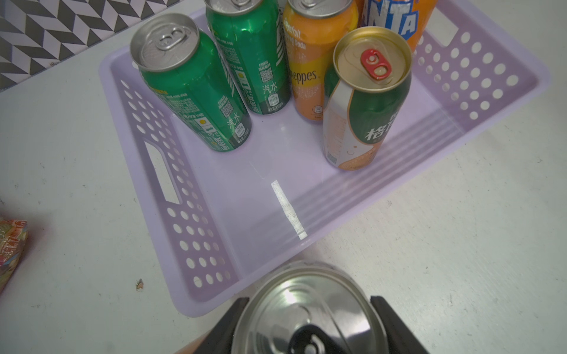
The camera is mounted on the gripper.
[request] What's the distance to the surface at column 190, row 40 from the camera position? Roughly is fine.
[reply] around 155 millimetres
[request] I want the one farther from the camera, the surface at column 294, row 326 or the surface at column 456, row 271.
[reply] the surface at column 456, row 271
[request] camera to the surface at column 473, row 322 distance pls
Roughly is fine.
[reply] around 192 millimetres
